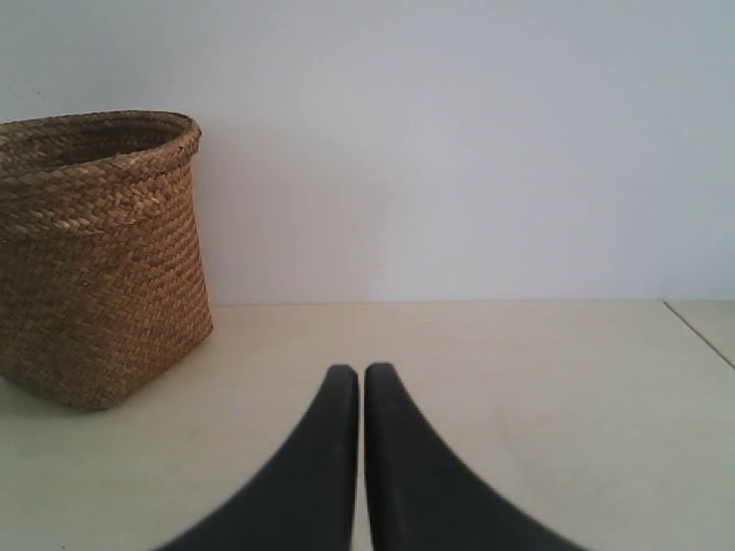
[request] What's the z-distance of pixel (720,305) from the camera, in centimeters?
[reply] About 69.8 cm
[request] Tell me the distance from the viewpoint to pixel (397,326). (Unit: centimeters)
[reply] About 66.0 cm
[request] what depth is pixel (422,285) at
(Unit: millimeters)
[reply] About 699 mm
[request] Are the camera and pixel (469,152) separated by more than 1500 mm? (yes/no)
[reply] No
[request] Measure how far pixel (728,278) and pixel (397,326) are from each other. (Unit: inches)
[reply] About 15.9 in
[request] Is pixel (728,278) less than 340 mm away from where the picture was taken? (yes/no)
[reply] No
